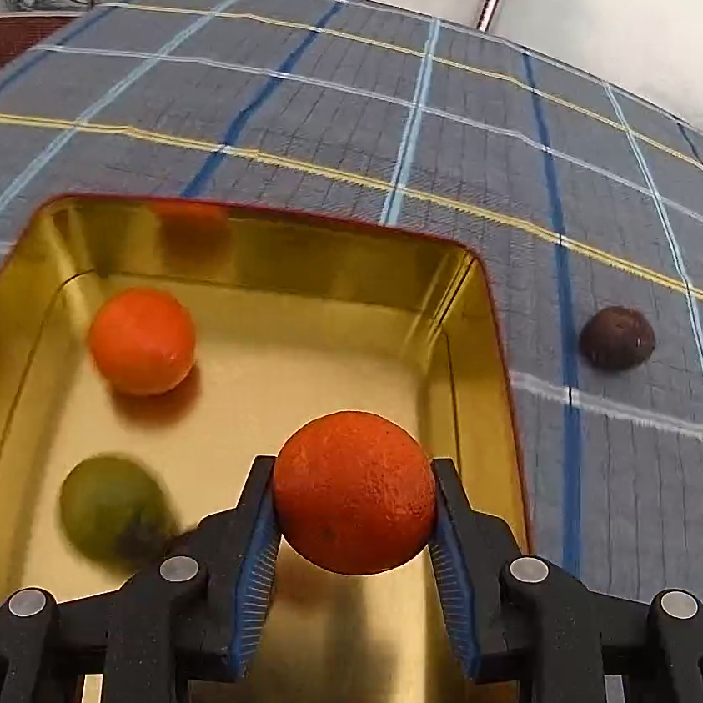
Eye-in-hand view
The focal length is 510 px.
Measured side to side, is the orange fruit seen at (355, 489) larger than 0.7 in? Yes.
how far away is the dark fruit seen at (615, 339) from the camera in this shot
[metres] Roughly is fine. From the viewpoint of this photo, the dark fruit seen at (615, 339) is 0.22 m away.
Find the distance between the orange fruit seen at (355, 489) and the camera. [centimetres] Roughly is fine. The distance between the lens and the orange fruit seen at (355, 489) is 10 cm.
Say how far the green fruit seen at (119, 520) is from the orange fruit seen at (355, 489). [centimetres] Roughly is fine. The vector from the green fruit seen at (119, 520) to the orange fruit seen at (355, 489) has a length of 8 cm.
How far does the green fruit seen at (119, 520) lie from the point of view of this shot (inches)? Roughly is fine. Measured from the camera, the green fruit seen at (119, 520) is 5 in away.
